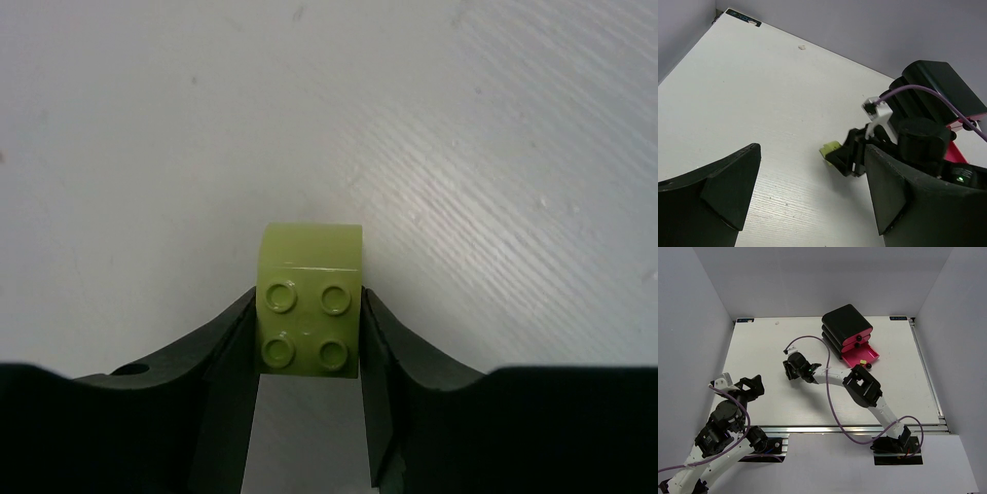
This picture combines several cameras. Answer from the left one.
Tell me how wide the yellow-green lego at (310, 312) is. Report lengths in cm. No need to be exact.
Roughly 3 cm
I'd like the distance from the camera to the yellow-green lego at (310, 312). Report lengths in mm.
Roughly 119 mm
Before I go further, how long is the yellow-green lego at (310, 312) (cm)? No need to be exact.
Roughly 5 cm
